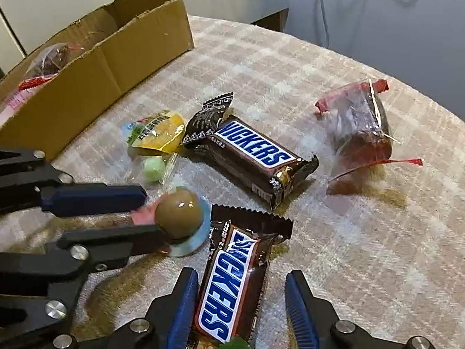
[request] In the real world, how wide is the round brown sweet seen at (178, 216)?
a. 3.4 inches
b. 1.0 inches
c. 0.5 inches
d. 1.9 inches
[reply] b.
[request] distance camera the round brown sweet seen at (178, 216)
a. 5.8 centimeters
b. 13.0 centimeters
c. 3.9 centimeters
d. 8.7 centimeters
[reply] b.
